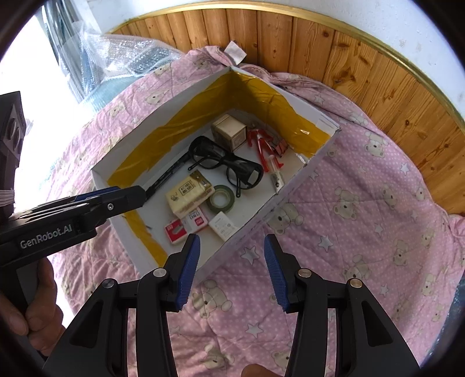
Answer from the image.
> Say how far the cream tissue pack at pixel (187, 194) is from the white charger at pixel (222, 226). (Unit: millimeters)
74 mm
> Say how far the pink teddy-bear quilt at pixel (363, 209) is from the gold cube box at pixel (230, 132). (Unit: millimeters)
291 mm
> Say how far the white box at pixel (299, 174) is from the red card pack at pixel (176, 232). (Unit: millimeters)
206 mm
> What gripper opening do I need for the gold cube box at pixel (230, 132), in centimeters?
6.9 cm
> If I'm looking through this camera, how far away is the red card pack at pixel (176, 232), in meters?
0.277 m
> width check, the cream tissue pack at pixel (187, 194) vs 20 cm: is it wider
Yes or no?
No
